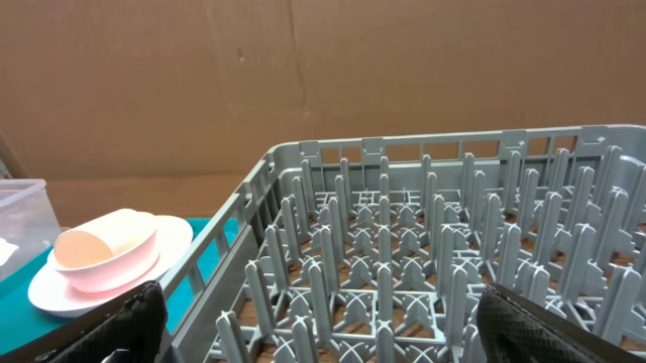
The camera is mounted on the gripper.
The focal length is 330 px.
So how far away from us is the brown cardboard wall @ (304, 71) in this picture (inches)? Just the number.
22.3
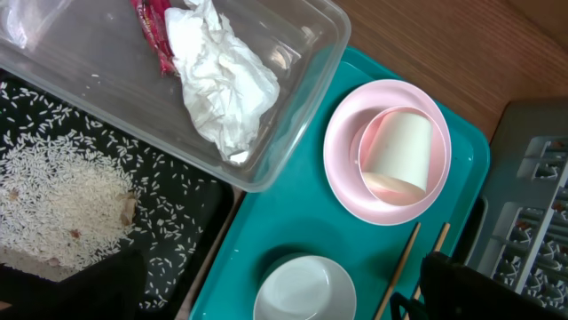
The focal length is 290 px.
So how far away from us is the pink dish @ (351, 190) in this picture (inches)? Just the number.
14.3
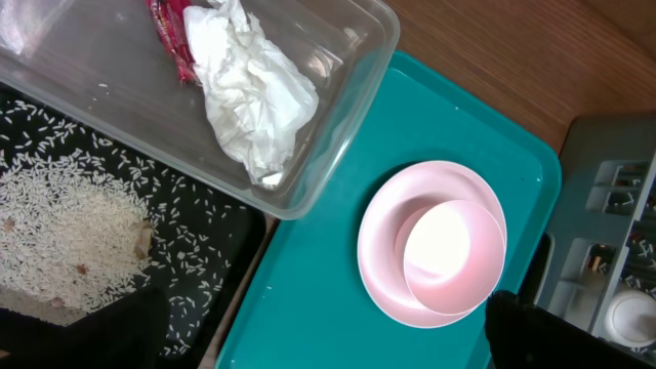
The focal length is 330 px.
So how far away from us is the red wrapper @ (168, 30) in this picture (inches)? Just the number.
10.7
